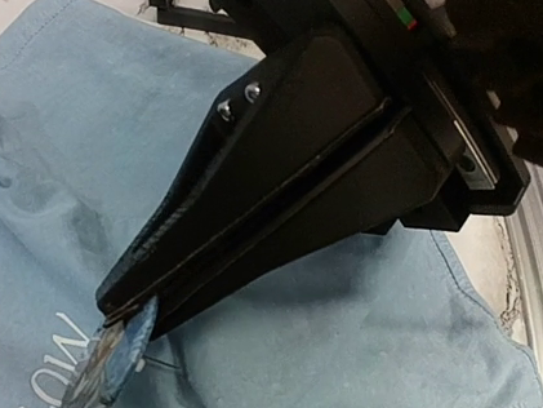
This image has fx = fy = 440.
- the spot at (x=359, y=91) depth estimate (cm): 8.7
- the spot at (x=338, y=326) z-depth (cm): 15.4
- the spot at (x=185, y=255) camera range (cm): 8.9
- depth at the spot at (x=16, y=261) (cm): 13.9
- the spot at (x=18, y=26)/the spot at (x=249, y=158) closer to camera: spot at (x=249, y=158)
